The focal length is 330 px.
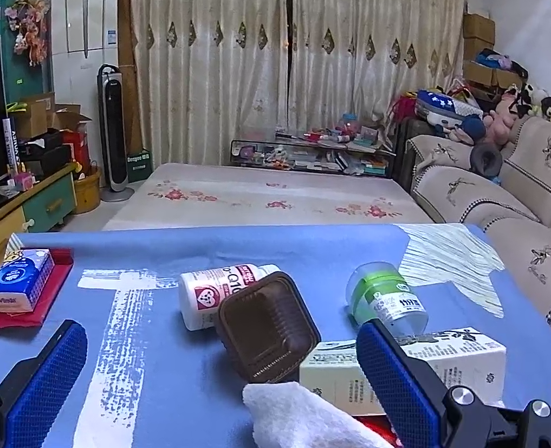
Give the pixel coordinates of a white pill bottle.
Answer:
(215,292)

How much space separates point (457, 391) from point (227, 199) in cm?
187.8

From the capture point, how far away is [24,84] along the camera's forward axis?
5.570ft

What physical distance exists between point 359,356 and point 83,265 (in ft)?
1.040

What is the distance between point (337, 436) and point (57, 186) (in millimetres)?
2047

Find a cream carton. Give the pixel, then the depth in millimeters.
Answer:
(459, 359), 148 millimeters

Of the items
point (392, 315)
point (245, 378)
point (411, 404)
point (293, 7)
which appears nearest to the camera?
point (411, 404)

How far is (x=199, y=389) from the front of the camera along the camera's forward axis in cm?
21.4

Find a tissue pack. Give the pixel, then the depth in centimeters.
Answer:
(18,281), 23.7 centimeters

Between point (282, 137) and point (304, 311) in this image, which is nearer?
point (304, 311)

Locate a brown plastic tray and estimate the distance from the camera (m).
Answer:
[267, 330], 0.225 m

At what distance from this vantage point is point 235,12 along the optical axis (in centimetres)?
232.1

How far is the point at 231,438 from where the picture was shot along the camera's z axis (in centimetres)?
18.2

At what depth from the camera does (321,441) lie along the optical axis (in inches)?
5.01

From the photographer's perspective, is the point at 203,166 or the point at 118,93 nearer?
the point at 118,93

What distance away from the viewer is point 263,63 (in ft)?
8.453

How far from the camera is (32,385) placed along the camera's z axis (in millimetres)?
60

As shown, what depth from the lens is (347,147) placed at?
98.96 inches

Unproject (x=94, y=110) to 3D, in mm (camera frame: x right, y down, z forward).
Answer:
(-1287, -850, 2072)

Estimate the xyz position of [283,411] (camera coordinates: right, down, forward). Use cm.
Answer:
(0.7, 9.3, 14.8)

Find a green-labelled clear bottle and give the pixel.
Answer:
[386, 297]

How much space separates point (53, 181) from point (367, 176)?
219.3 centimetres
